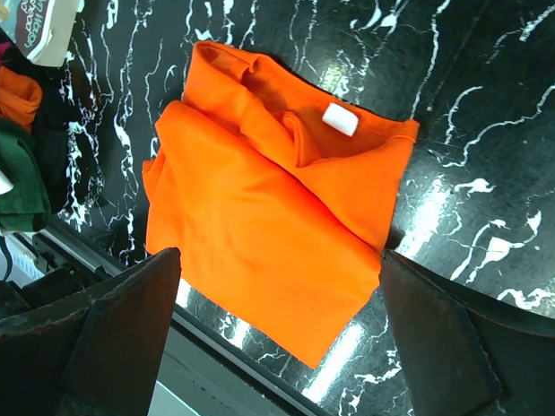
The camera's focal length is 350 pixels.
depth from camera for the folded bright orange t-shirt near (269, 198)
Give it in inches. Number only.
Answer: 10.7
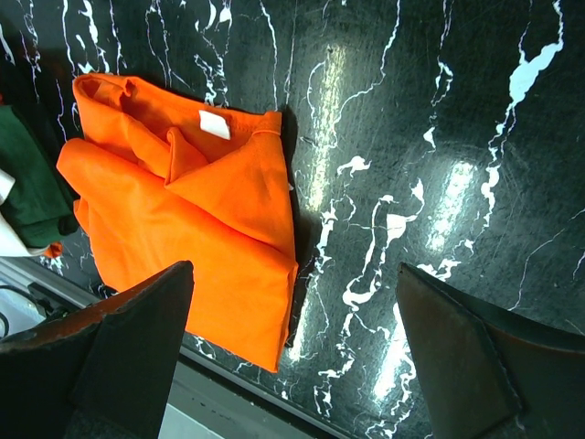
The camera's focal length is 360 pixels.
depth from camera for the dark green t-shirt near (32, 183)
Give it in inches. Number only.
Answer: 13.6
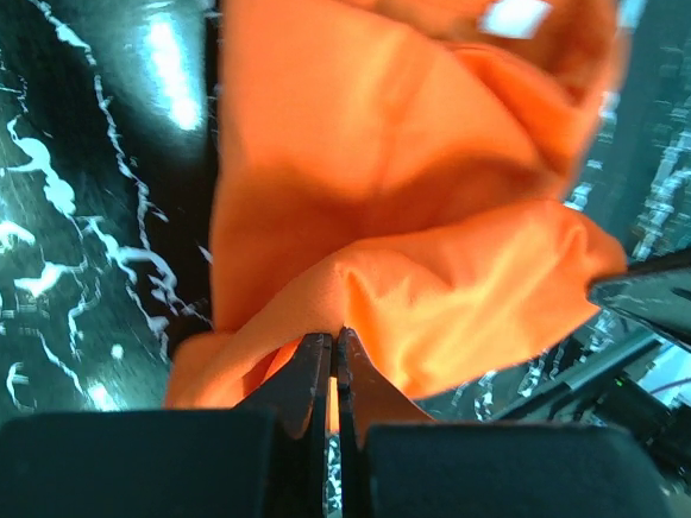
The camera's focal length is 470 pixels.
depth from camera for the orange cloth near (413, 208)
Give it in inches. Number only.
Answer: 8.4
